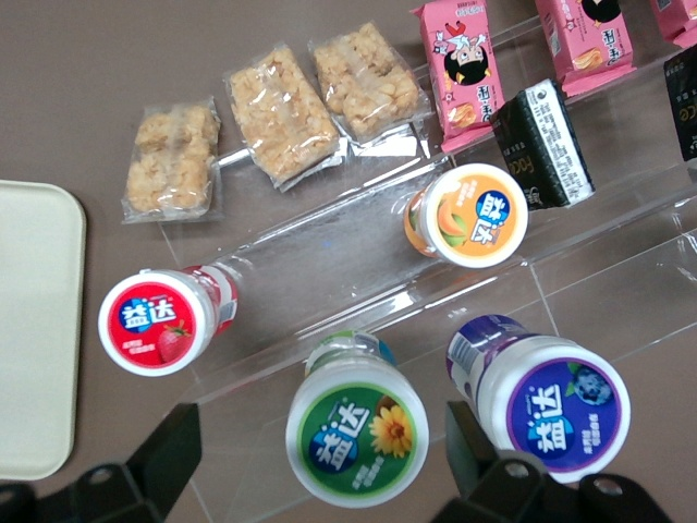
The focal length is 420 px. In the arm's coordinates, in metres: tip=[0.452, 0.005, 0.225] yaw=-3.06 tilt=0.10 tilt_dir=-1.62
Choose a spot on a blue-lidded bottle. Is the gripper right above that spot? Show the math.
Blue-lidded bottle: at (550, 406)
Spot straight below the gripper: (327, 403)
Gap right in the picture ≈ 0.085 m
Gap up in the picture ≈ -0.004 m
Picture right, in the arm's axes = (cos(yaw), sin(yaw)) = (cos(-3.06), sin(-3.06)) = (-0.997, -0.082)
Picture up, in the arm's axes = (-sin(yaw), cos(yaw)) = (0.082, -0.997)
Move = gap right × picture right + gap up × picture up = 0.085 × (-0.997, -0.082) + (-0.004) × (0.082, -0.997) = (-0.085, -0.003) m
New position = tip + move = (0.452, 0.005) + (-0.085, -0.003) = (0.367, 0.002) m
Length of the move = √((-0.085)² + (-0.003)²) = 0.085 m
Lined up (within 0.02 m)? 0.085 ≥ 0.02, so no
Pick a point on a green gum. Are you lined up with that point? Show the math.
Green gum: at (358, 435)
Spot straight below the gripper: (327, 403)
Gap right in the picture ≈ 0.012 m
Gap up in the picture ≈ -0.012 m
Picture right, in the arm's axes = (cos(yaw), sin(yaw)) = (cos(-3.06), sin(-3.06)) = (-0.997, -0.082)
Picture up, in the arm's axes = (-sin(yaw), cos(yaw)) = (0.082, -0.997)
Move = gap right × picture right + gap up × picture up = 0.012 × (-0.997, -0.082) + (-0.012) × (0.082, -0.997) = (-0.013, 0.011) m
New position = tip + move = (0.452, 0.005) + (-0.013, 0.011) = (0.439, 0.016) m
Length of the move = √((-0.013)² + 0.011²) = 0.017 m
Lined up (within 0.02 m)? 0.017 < 0.02, so yes
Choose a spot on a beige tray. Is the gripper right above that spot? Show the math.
Beige tray: at (33, 361)
Spot straight below the gripper: (327, 403)
Gap right in the picture ≈ -0.281 m
Gap up in the picture ≈ -0.036 m, after correcting for the viewing angle (in raw pixels, the point is above the landing spot)
Picture right, in the arm's axes = (cos(yaw), sin(yaw)) = (cos(-3.06), sin(-3.06)) = (-0.997, -0.082)
Picture up, in the arm's axes = (-sin(yaw), cos(yaw)) = (0.082, -0.997)
Move = gap right × picture right + gap up × picture up = -0.281 × (-0.997, -0.082) + (-0.036) × (0.082, -0.997) = (0.277, 0.059) m
New position = tip + move = (0.452, 0.005) + (0.277, 0.059) = (0.729, 0.064) m
Length of the move = √(0.277² + 0.059²) = 0.283 m
Lined up (within 0.02 m)? 0.283 ≥ 0.02, so no
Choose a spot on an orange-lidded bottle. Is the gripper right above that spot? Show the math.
Orange-lidded bottle: at (468, 216)
Spot straight below the gripper: (327, 403)
Gap right in the picture ≈ 0.072 m
Gap up in the picture ≈ 0.073 m
Picture right, in the arm's axes = (cos(yaw), sin(yaw)) = (cos(-3.06), sin(-3.06)) = (-0.997, -0.082)
Picture up, in the arm's axes = (-sin(yaw), cos(yaw)) = (0.082, -0.997)
Move = gap right × picture right + gap up × picture up = 0.072 × (-0.997, -0.082) + 0.073 × (0.082, -0.997) = (-0.066, -0.079) m
New position = tip + move = (0.452, 0.005) + (-0.066, -0.079) = (0.386, -0.074) m
Length of the move = √((-0.066)² + (-0.079)²) = 0.103 m
Lined up (within 0.02 m)? 0.103 ≥ 0.02, so no
